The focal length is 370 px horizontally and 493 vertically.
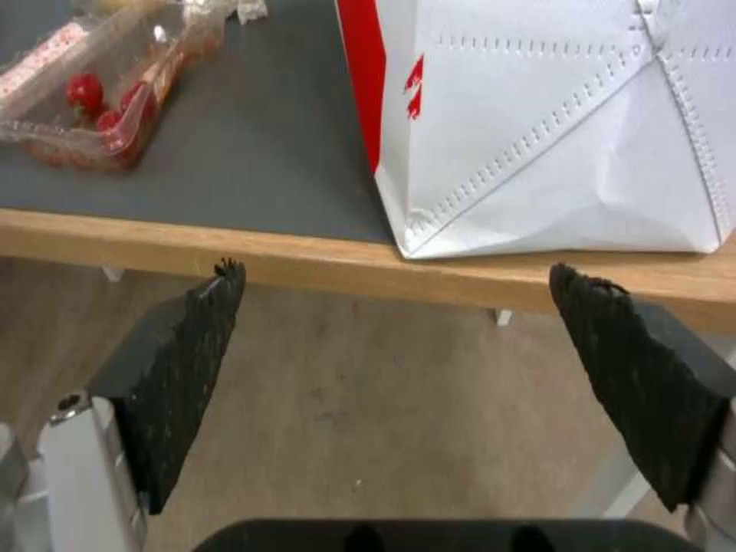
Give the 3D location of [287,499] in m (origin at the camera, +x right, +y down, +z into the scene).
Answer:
(-0.201, 0.418, 0.921)

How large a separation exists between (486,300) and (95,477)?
8.45 inches

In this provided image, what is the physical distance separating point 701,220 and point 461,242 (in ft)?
0.45

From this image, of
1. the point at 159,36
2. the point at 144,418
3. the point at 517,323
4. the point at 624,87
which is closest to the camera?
the point at 144,418

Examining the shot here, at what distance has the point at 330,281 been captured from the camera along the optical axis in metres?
0.25

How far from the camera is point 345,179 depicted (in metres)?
0.28

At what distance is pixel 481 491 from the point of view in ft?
3.06

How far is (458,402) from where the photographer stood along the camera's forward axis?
1.04 meters

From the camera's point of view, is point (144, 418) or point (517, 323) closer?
point (144, 418)

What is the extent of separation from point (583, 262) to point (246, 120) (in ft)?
0.92

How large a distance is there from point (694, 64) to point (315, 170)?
226mm

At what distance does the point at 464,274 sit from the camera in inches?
9.11

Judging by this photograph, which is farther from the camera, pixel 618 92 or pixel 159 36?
pixel 159 36

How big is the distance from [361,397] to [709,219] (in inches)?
35.57

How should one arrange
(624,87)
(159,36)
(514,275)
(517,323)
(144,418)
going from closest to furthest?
(144,418) → (624,87) → (514,275) → (159,36) → (517,323)

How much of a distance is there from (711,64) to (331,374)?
0.98 meters

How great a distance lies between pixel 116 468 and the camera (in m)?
0.07

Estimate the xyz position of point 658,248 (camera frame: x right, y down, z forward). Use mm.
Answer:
(176, -12, 225)

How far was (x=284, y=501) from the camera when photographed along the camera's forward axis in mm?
918

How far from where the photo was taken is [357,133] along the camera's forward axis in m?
0.31

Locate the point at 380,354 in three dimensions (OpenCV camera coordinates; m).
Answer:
(0.034, 0.177, 1.108)

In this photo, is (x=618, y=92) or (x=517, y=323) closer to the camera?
(x=618, y=92)

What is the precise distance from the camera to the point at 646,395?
85 millimetres
